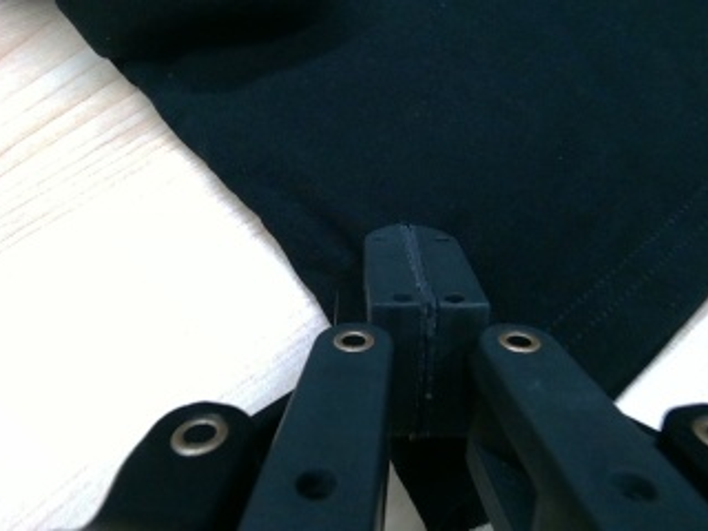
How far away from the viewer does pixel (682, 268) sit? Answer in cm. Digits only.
11.0
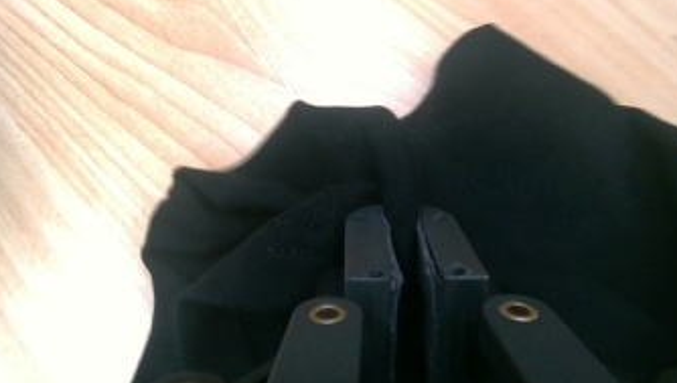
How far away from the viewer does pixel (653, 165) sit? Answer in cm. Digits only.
16.8
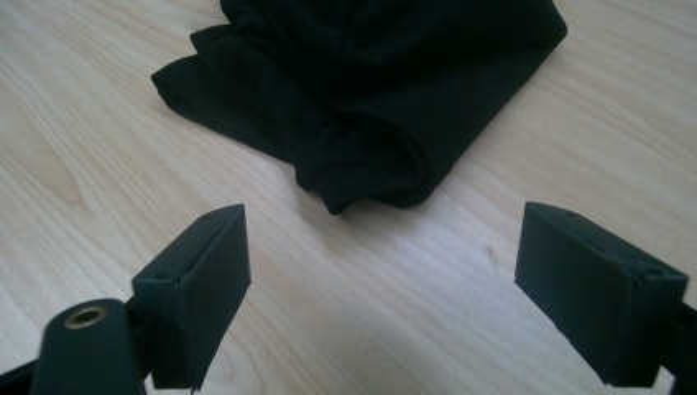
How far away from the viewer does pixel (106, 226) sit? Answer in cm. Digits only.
15.7
